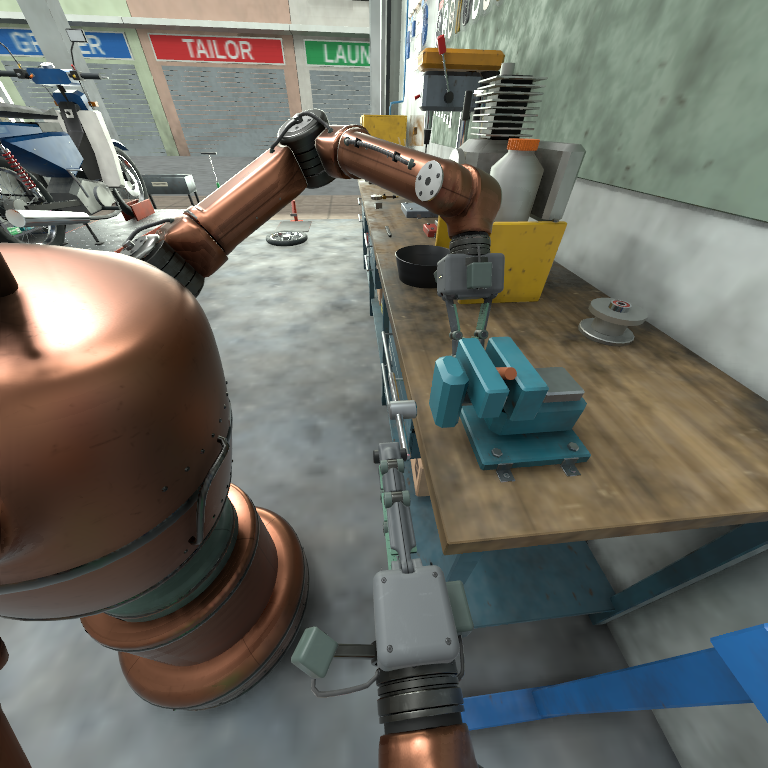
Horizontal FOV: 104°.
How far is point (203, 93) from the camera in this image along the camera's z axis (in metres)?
12.109

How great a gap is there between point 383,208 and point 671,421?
69.93 inches

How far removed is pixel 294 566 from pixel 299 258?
3.470 metres

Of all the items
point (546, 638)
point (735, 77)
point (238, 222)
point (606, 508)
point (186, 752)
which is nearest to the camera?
point (606, 508)

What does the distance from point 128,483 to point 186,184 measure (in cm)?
538.8

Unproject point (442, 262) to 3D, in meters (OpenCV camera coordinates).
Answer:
(0.092, -0.192, 0.472)

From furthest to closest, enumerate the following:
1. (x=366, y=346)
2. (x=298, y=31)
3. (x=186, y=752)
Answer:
(x=298, y=31) > (x=366, y=346) > (x=186, y=752)

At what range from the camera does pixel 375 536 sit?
1.201m

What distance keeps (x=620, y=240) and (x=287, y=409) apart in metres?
1.608

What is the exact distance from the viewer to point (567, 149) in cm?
66.6

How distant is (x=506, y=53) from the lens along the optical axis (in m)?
1.385

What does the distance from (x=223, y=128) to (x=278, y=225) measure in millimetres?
12872

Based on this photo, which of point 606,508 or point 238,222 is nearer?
point 606,508

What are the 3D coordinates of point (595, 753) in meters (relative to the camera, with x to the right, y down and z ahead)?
(0.560, 0.978, 0.793)

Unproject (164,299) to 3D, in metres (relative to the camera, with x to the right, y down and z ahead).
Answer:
(-0.279, -0.107, 0.380)

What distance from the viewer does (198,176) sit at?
28.442ft

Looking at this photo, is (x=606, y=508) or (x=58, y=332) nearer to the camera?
(x=58, y=332)

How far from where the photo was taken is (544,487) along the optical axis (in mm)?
429

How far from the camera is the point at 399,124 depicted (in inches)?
137.80

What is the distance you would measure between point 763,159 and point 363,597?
147.7 cm

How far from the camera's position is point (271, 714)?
837 mm

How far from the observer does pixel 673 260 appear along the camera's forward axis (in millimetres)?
729

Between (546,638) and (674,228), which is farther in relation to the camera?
(546,638)
